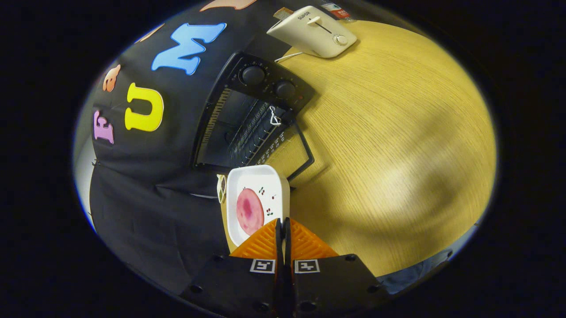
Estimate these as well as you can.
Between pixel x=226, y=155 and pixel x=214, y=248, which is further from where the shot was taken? pixel x=214, y=248
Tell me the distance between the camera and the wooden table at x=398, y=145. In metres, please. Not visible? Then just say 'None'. 0.147
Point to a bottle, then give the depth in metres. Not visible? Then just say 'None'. None
